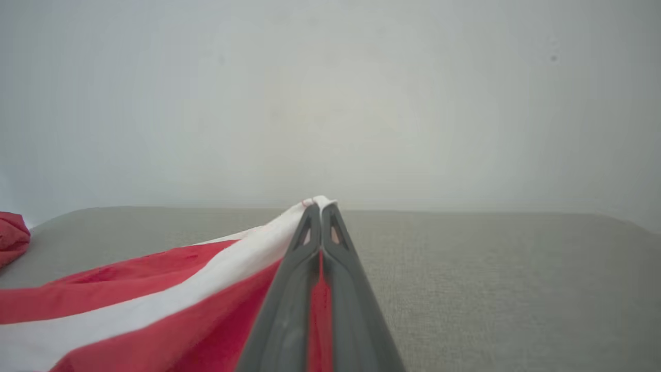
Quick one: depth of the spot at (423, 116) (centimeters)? 47 cm
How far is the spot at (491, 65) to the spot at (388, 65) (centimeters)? 17 cm
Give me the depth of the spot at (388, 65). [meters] 0.44 m
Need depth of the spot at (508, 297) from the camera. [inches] 9 in
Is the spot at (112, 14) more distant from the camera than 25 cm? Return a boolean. true
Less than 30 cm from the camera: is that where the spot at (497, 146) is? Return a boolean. false
